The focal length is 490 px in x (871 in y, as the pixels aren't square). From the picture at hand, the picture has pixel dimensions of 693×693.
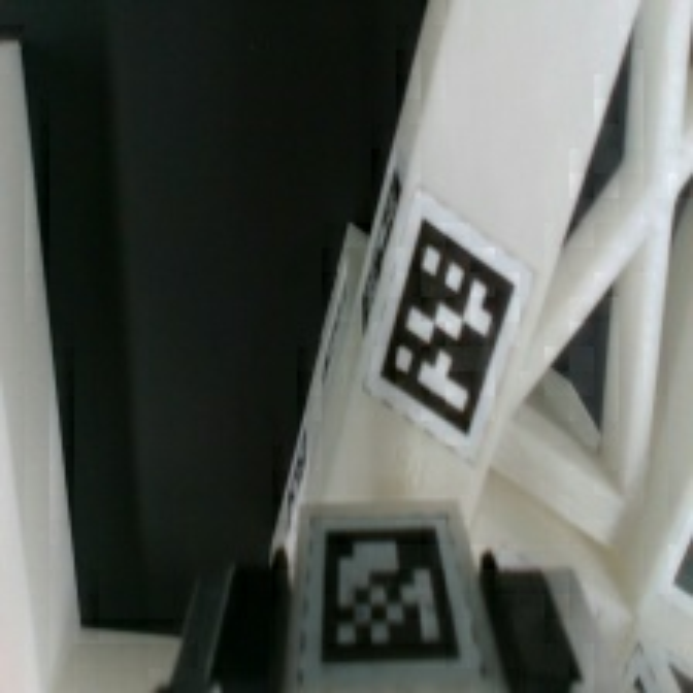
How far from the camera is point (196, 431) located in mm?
213

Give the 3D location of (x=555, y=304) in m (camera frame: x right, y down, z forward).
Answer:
(0.043, -0.004, 0.103)

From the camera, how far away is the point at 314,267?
19.7 centimetres

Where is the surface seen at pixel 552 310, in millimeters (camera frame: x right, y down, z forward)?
(42, -4, 103)

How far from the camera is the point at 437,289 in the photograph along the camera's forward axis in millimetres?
93

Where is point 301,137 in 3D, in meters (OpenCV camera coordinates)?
(-0.019, -0.044, 0.187)

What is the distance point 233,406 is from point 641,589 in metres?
0.154

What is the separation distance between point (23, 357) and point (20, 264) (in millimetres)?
20

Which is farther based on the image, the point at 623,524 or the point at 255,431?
the point at 255,431

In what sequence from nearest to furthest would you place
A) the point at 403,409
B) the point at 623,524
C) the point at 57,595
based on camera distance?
the point at 403,409
the point at 623,524
the point at 57,595

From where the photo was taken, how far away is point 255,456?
216mm

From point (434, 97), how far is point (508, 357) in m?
0.032

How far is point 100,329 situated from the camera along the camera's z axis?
20.4 centimetres

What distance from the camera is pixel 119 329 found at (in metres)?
0.204

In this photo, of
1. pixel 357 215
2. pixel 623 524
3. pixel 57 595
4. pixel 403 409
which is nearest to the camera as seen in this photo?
pixel 403 409

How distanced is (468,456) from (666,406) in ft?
0.167

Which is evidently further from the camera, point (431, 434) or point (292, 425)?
point (292, 425)

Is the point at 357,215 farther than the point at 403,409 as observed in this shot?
Yes

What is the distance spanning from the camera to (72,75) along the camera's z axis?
0.601 ft

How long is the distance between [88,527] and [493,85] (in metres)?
0.213

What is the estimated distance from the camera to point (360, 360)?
9.6 centimetres

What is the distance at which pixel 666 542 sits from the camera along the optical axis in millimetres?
109

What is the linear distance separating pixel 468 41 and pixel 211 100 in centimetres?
12.6
